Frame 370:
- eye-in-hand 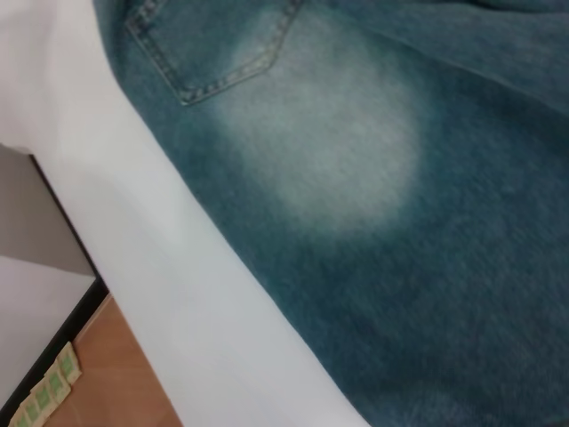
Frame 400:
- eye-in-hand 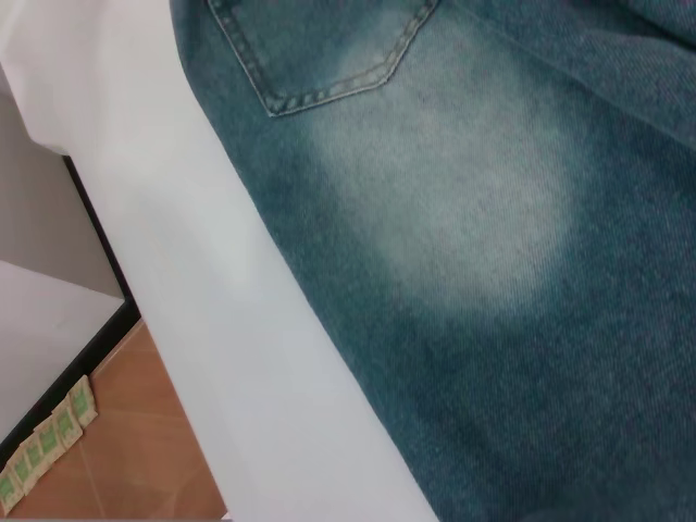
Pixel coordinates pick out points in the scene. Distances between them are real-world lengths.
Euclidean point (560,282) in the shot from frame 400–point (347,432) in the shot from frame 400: 9.8cm
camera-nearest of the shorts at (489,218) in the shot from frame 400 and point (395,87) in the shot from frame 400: The shorts at (489,218) in the shot from frame 400
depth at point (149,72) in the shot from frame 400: 40.9cm
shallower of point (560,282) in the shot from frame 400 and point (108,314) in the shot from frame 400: Point (560,282) in the shot from frame 400
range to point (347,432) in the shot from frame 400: 25.4cm
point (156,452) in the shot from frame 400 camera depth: 126.0cm
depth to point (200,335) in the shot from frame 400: 31.3cm
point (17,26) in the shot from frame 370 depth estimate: 52.6cm
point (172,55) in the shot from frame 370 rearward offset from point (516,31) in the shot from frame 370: 16.0cm
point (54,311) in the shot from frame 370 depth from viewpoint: 136.1cm
